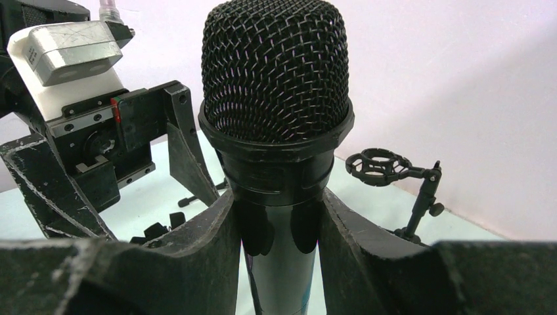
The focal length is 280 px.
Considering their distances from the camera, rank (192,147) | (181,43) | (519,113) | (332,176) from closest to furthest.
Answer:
(192,147) < (519,113) < (332,176) < (181,43)

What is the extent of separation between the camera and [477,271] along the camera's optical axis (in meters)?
0.032

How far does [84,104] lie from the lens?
0.202m

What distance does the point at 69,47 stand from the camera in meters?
0.161

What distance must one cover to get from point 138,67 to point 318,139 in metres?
0.784

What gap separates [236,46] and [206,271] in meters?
0.057

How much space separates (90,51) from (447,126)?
62.8 centimetres

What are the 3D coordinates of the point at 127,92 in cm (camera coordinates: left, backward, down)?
(12.4, -22.7, -5.4)

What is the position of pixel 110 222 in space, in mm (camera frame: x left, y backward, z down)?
(324, -533, 121)

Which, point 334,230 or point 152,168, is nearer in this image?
point 334,230

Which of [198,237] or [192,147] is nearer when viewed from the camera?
[198,237]

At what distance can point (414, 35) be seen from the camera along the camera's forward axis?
577 millimetres

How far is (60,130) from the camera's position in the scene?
19.3 cm

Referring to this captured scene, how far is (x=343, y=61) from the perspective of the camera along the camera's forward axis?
82 millimetres

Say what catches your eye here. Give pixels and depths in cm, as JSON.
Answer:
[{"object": "long black microphone", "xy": [276, 131], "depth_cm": 8.0}]

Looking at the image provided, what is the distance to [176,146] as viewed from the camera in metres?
0.264

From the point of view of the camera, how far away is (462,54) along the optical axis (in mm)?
531

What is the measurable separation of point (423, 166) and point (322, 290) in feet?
1.277
